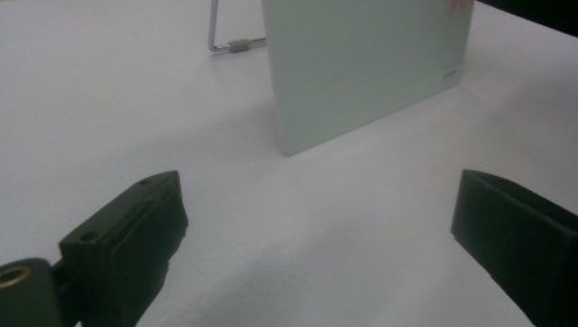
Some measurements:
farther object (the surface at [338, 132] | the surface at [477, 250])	the surface at [338, 132]
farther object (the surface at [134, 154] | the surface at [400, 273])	the surface at [134, 154]
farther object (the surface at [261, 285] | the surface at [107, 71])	the surface at [107, 71]
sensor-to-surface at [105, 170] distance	16.4 centimeters
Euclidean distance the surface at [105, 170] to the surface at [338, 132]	14.6 centimeters
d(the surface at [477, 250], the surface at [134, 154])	17.5 centimeters
